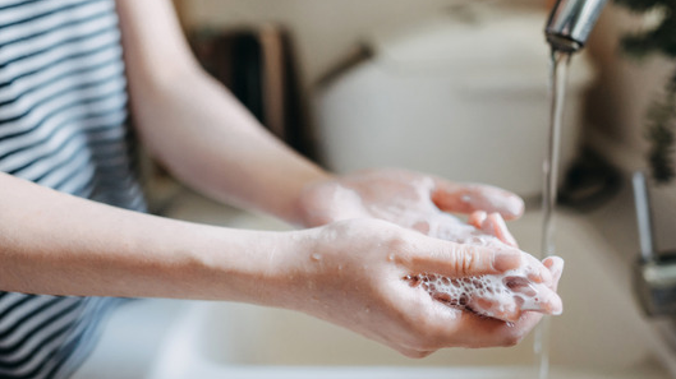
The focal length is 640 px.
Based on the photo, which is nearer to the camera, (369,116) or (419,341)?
(419,341)

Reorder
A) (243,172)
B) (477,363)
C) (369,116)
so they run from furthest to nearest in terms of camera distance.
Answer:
1. (369,116)
2. (477,363)
3. (243,172)

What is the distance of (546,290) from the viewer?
357 mm

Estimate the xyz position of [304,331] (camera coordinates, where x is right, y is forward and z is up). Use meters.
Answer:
(-0.04, 0.83, -0.18)

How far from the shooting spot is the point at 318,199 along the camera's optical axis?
513 millimetres

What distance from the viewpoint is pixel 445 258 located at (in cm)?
35

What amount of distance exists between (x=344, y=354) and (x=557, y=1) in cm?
55

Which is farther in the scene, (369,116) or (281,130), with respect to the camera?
(281,130)

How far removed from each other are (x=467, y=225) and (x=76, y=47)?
393mm

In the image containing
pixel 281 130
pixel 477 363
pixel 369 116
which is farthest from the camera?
pixel 281 130

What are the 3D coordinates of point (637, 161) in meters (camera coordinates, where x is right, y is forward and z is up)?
(0.45, 0.95, 0.04)

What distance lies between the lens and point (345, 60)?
1122 millimetres

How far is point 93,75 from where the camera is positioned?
0.61 meters

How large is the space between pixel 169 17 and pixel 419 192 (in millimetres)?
367

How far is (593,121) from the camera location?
3.75ft

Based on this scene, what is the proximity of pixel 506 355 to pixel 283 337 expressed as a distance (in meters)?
0.29

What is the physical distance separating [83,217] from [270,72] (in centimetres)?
79

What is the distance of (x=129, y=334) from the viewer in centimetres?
65

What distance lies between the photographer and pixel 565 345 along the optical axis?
0.79 m

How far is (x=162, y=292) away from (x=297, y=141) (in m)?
0.85

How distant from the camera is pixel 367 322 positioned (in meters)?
0.36

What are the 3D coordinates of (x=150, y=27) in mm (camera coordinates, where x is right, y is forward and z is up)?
(-199, 667, 172)
